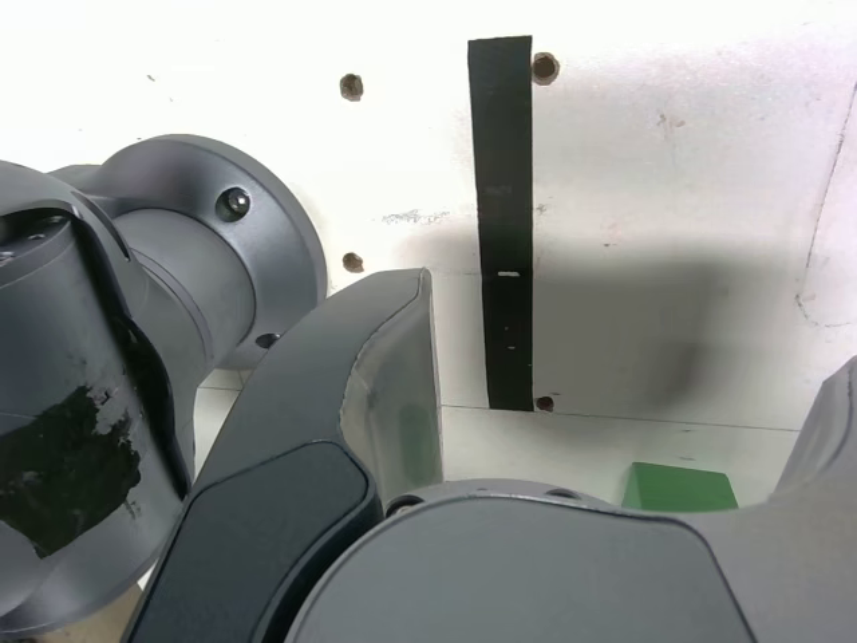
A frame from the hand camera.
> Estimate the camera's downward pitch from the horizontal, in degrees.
56 deg.
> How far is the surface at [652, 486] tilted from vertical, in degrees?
1 deg.
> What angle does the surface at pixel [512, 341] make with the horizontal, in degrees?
0 deg.
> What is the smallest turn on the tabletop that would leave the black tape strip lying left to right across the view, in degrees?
84 deg.
